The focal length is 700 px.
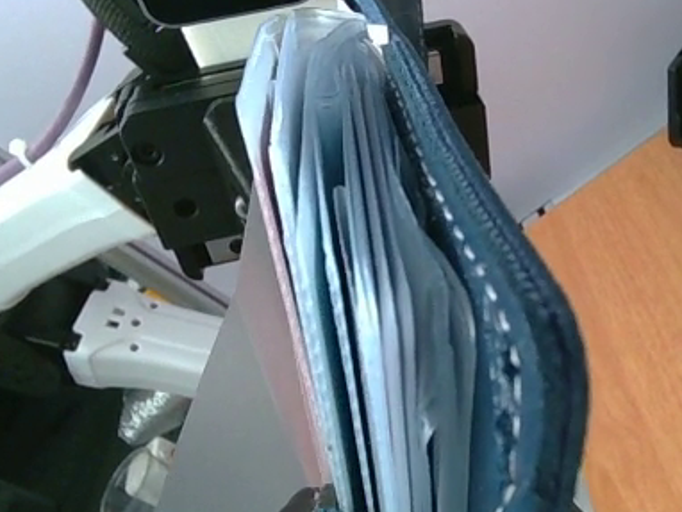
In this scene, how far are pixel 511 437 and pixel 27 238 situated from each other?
1.258ft

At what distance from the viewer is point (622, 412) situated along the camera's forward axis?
494 mm

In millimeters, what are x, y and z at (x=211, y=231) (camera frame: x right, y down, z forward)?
(-39, -7, 220)

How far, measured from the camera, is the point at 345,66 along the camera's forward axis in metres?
0.082

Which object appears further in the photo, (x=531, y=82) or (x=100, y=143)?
(x=531, y=82)

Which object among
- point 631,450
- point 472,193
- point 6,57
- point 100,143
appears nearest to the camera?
point 472,193

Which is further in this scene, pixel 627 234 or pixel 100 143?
pixel 627 234

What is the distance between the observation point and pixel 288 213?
0.249ft

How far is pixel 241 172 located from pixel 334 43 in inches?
3.85

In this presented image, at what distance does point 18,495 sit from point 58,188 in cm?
371.2

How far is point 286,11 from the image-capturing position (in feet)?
0.586

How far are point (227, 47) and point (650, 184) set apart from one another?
51.6 centimetres

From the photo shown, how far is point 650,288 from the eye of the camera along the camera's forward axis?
0.540 m

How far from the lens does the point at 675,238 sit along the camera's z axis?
1.805ft

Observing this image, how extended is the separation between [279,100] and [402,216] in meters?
0.020

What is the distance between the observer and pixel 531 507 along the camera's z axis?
59mm

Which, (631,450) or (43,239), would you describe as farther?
(631,450)

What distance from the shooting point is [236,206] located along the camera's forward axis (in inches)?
8.29

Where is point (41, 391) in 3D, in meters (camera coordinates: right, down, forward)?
(-0.200, 0.092, 0.497)

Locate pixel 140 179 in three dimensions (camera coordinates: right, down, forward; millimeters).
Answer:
(-55, -21, 204)

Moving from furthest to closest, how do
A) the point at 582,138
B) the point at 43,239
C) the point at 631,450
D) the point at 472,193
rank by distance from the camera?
the point at 582,138 → the point at 631,450 → the point at 43,239 → the point at 472,193

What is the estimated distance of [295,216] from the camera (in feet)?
0.246

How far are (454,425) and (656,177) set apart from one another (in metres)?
0.611
